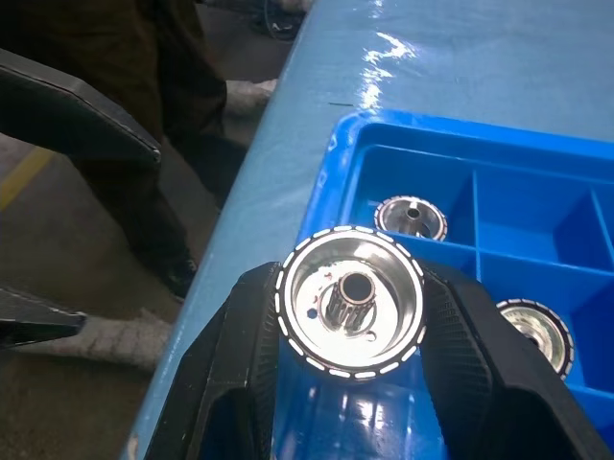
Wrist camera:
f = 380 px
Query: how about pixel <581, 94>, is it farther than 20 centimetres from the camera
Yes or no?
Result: Yes
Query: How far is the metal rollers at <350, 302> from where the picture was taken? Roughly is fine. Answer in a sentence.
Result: From the viewpoint of this photo, the metal rollers at <350, 302> is 8 centimetres away.
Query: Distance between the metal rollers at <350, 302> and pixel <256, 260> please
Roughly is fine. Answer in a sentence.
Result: The vector from the metal rollers at <350, 302> to pixel <256, 260> has a length of 12 centimetres.
